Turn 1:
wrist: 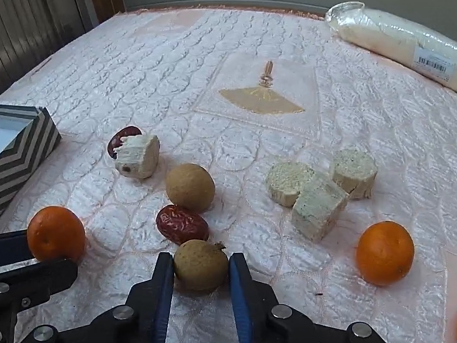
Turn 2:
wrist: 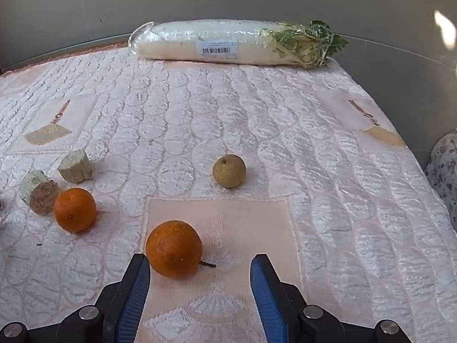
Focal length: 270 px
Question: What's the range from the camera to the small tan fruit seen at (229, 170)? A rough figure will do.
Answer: 187 millimetres

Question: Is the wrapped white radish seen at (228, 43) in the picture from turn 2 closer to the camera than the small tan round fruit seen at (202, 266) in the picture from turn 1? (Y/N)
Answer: N

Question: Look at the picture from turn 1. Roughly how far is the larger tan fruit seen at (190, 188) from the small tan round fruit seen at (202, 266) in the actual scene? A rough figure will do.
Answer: 43 millimetres

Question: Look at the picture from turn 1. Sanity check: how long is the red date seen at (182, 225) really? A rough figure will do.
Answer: 29 millimetres

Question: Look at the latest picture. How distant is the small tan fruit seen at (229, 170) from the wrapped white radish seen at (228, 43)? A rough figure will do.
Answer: 242 millimetres

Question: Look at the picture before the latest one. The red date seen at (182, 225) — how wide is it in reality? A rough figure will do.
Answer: 17 millimetres

